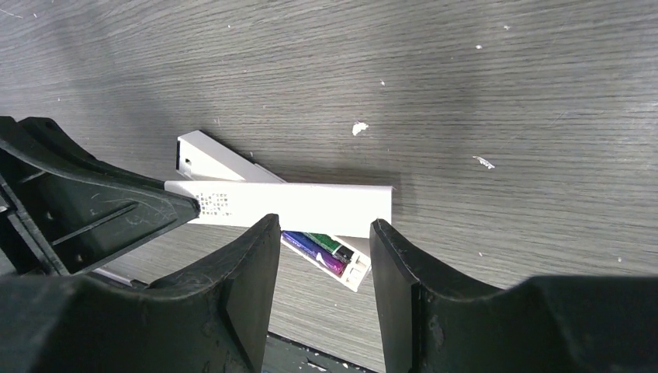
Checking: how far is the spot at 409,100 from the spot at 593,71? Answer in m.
~0.072 m
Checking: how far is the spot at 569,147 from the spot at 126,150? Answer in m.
~0.326 m
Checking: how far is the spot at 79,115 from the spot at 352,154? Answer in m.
~0.285 m
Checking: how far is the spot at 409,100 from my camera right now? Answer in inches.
~6.4 in
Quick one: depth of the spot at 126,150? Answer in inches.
~11.8 in
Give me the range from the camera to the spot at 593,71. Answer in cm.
~12.5 cm
